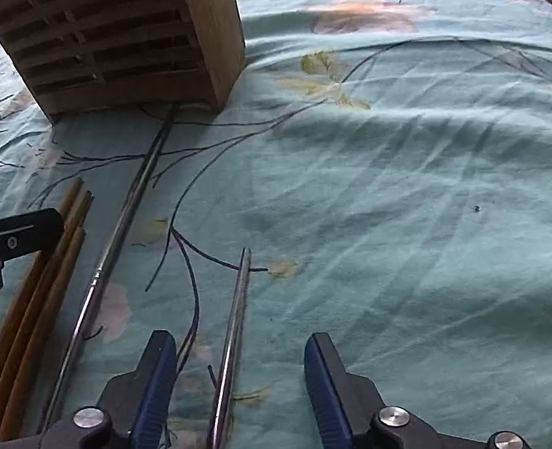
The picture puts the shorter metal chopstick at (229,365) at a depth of 12.0 cm.
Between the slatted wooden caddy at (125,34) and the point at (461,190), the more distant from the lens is the slatted wooden caddy at (125,34).
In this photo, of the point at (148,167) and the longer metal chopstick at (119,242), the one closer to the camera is the longer metal chopstick at (119,242).
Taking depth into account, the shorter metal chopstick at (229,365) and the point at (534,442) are 9.9 cm apart.
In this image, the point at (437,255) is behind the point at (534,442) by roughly 4.7 cm.
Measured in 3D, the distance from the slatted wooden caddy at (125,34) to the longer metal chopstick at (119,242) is 10.8 cm.
